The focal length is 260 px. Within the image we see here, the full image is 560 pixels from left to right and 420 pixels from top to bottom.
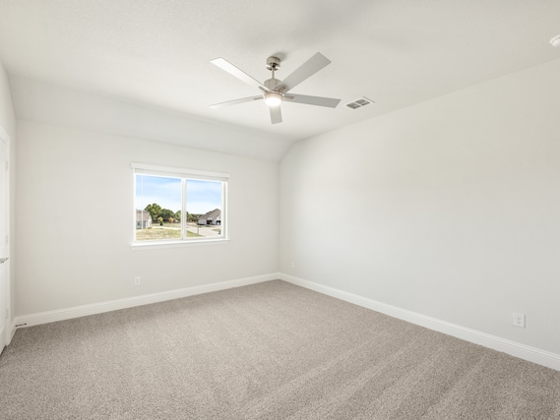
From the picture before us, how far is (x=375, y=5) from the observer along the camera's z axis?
1725 mm

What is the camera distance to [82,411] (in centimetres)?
178

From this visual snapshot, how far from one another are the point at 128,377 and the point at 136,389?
0.66 feet

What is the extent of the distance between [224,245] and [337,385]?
3.06 metres

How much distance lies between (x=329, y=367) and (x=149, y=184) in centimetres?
343

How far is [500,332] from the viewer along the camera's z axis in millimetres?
2653

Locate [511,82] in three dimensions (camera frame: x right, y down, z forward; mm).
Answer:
(2244, -1241, 2591)

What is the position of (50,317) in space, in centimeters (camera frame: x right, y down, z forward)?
(-277, 130, 317)

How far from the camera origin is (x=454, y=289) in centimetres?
298

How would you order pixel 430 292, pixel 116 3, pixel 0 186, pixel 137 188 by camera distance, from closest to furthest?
1. pixel 116 3
2. pixel 0 186
3. pixel 430 292
4. pixel 137 188

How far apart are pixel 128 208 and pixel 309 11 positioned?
3.32 metres

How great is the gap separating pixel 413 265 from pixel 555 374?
1433mm

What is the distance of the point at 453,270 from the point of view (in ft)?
9.82

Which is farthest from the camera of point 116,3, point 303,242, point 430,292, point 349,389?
point 303,242

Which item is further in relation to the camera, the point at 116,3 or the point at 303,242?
the point at 303,242

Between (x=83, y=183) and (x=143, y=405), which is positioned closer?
(x=143, y=405)

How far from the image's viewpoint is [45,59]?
234 cm

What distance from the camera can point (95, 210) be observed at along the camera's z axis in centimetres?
350

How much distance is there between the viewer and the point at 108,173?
3583 millimetres

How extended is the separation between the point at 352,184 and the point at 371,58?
78.2 inches

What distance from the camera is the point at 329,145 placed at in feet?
14.4

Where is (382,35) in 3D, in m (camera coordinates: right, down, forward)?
(0.78, -1.32, 2.02)

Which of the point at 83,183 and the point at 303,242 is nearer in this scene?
the point at 83,183
